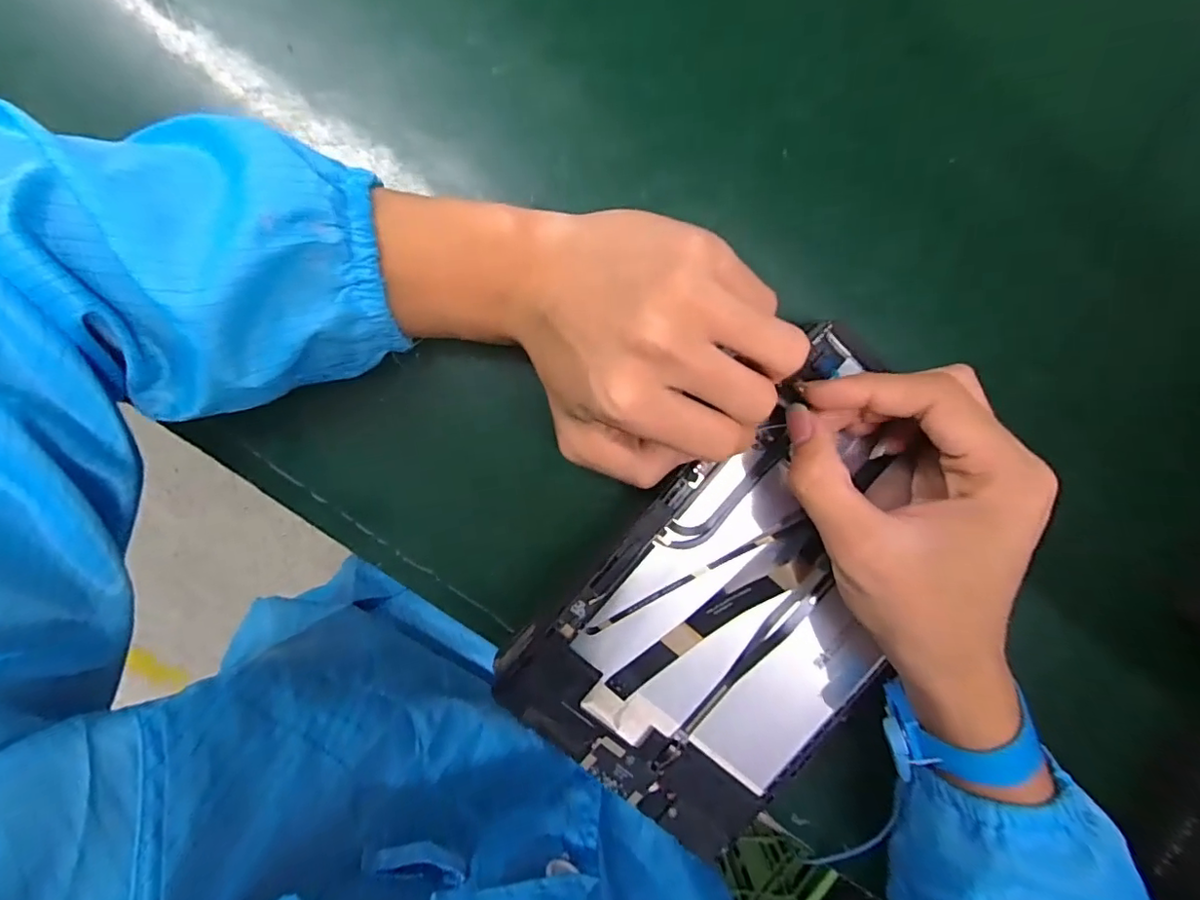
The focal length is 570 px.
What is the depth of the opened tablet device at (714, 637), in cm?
28.4
